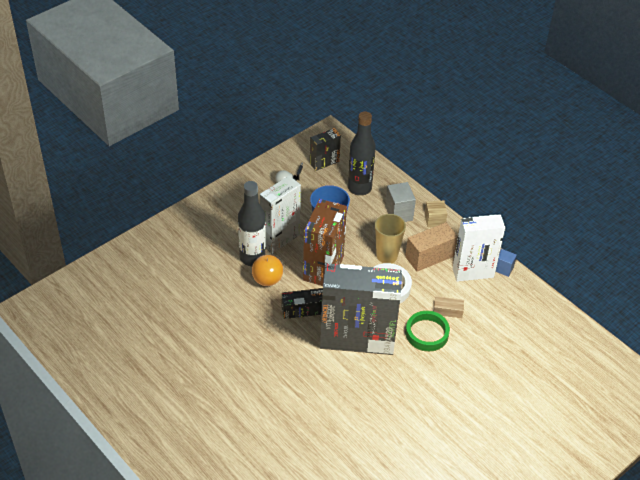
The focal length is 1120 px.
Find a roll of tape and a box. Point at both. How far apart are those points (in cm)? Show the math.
Roll of tape: at (432, 318), depth ≈ 245.7 cm
Box: at (281, 213), depth ≈ 251.2 cm
Difference across the image ≈ 40.6 cm
Depth difference = 251.2 - 245.7 = 5.5 cm
Distance = sqrt(difference across the image^2 + depth difference^2) = sqrt(40.6^2 + 5.5^2) = 41.0 cm
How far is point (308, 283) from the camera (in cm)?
252.8
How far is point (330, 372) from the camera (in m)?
2.37
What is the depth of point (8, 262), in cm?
377.3
